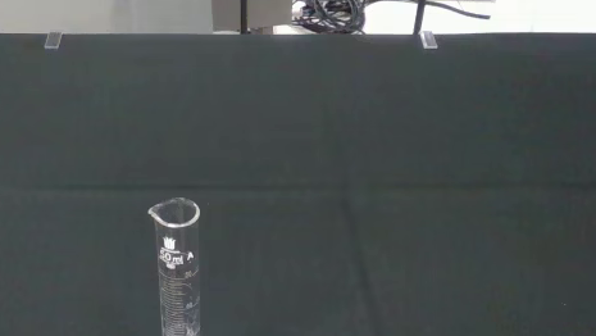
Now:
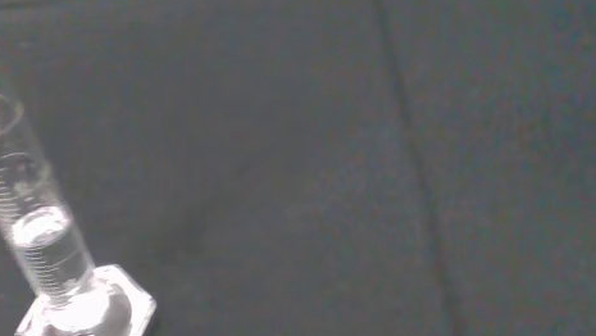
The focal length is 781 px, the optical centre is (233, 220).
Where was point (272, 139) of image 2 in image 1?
[289, 304]
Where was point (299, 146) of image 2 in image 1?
[306, 311]
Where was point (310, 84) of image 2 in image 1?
[311, 270]
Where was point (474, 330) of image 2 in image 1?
out of view
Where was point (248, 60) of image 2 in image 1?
[270, 249]
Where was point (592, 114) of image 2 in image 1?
[478, 311]
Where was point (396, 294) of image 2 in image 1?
out of view
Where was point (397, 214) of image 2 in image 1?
out of view
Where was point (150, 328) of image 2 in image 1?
out of view
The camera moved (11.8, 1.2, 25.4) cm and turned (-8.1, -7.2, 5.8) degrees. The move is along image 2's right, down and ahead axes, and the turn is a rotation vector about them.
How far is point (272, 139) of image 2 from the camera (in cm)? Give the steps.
Same point in image 1: (289, 304)
Lens distortion: small
With the camera's turn undone = (289, 304) rotated by (8.1, 7.2, -5.8) degrees = (391, 183)
Shift in x = 391 - 272 = 119 px
Pixels from centre = 391 - 233 = 158 px
Depth = (focal length * move right - pixels from centre * move ahead) / shift = (781 * 11.8 - 158 * 25.4) / 119 = (9215.8 - 4013.2) / 119 = 5202.6 / 119 = 43.7 cm
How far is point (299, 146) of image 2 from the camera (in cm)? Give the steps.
Same point in image 1: (306, 311)
Lens distortion: small
With the camera's turn undone = (306, 311) rotated by (8.1, 7.2, -5.8) degrees = (409, 188)
Shift in x = 409 - 299 = 110 px
Pixels from centre = 409 - 233 = 176 px
Depth = (focal length * move right - pixels from centre * move ahead) / shift = (781 * 11.8 - 176 * 25.4) / 110 = (9215.8 - 4470.4) / 110 = 4745.4 / 110 = 43.1 cm
